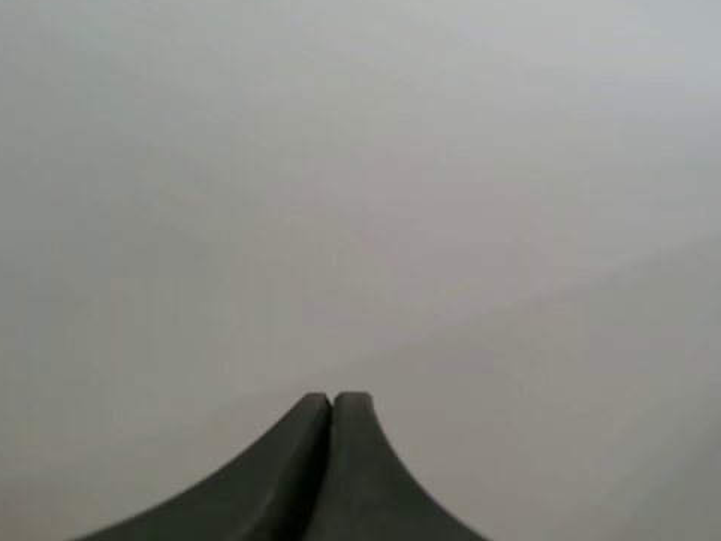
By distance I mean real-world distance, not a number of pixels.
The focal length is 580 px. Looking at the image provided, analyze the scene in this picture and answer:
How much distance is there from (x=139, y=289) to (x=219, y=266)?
56 mm

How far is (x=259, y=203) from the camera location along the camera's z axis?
372 millimetres

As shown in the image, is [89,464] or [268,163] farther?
[89,464]

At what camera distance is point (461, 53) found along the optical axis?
34.0cm

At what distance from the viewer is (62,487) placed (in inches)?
17.79

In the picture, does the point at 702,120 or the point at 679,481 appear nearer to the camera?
the point at 702,120

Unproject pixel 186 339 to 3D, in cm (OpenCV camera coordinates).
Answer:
(-11.9, 4.7, 40.7)

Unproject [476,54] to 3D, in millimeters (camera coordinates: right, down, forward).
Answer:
(69, -130, 341)

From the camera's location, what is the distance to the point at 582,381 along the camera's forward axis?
0.416m

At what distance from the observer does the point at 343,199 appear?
0.371 metres

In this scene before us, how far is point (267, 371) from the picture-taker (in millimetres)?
415

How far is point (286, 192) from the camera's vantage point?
1.212 feet

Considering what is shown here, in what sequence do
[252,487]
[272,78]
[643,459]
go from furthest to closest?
[643,459], [272,78], [252,487]

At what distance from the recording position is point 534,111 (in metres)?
0.351

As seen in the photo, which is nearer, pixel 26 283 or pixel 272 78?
pixel 272 78

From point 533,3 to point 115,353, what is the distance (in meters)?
0.353

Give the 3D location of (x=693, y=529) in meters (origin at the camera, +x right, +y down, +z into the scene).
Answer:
(0.278, 0.217, 0.466)

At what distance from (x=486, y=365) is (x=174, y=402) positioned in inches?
8.86

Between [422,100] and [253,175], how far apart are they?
0.114m

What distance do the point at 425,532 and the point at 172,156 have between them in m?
0.339

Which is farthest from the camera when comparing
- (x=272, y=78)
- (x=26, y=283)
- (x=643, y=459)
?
(x=643, y=459)

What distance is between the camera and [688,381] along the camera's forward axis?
1.366 ft

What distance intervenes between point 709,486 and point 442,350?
10.15 inches
